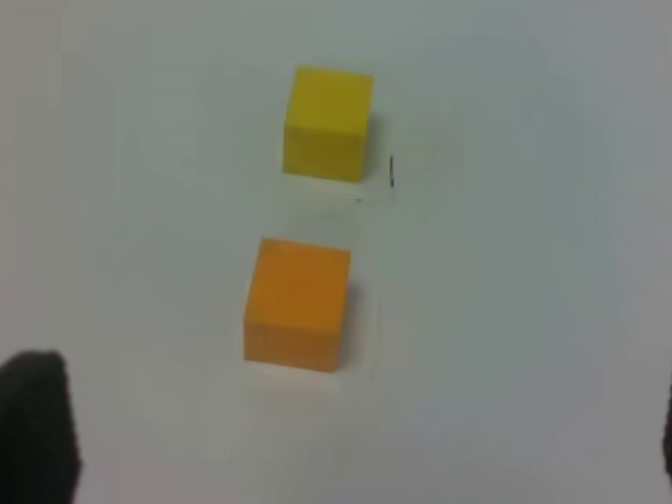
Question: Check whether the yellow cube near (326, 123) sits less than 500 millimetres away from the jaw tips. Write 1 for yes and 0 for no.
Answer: 1

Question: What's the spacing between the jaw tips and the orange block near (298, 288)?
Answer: Around 248 millimetres, I'd say.

